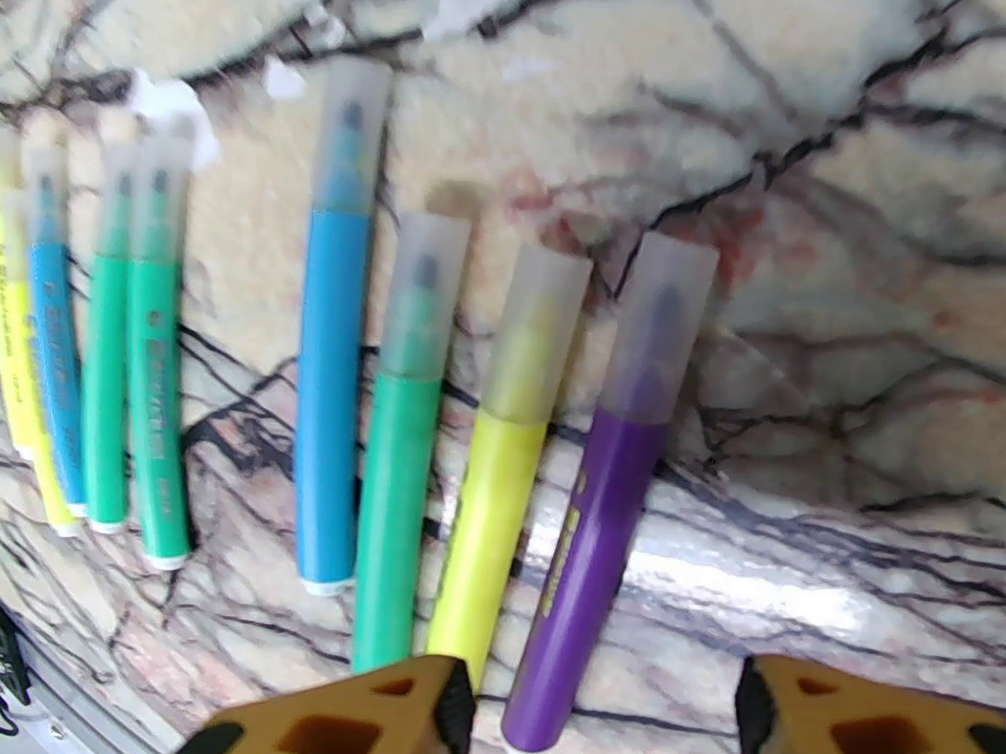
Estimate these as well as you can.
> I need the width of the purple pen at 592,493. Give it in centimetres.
roughly 1.4cm
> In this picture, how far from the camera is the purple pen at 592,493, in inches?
It's roughly 5.5in from the lens.
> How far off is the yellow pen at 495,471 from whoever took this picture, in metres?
I'd estimate 0.147m.
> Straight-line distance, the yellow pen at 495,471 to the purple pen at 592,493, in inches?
About 0.8in.
